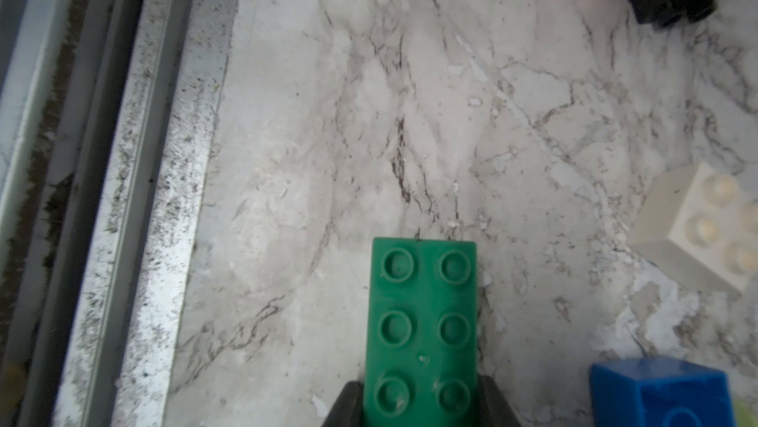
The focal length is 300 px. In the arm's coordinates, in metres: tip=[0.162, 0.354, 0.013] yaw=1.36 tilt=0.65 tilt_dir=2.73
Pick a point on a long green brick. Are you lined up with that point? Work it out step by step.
Long green brick: at (423, 304)
Spot straight below the gripper: (412, 399)
Gap right in the picture ≈ 0.000 m
Gap up in the picture ≈ 0.028 m
Picture right, in the arm's axes = (cos(yaw), sin(yaw)) = (cos(1.36), sin(1.36)) = (0.209, 0.978)
Picture up, in the arm's axes = (-sin(yaw), cos(yaw)) = (-0.978, 0.209)
Move = gap right × picture right + gap up × picture up = 0.000 × (0.209, 0.978) + 0.028 × (-0.978, 0.209) = (-0.027, 0.006) m
Goal = tip + move = (0.162, 0.354) + (-0.027, 0.006) = (0.135, 0.360) m
Distance to move = √((-0.027)² + 0.006²) = 0.028 m
Lined up (within 0.02 m)? 0.028 ≥ 0.02, so no
